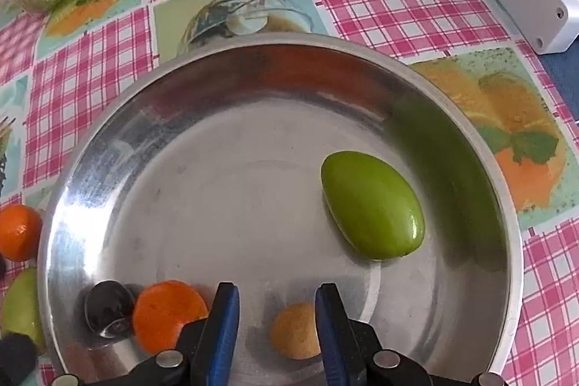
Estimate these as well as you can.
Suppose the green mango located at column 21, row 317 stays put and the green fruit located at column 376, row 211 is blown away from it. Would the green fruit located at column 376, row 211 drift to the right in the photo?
yes
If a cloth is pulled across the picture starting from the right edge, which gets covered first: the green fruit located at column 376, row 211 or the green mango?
the green fruit
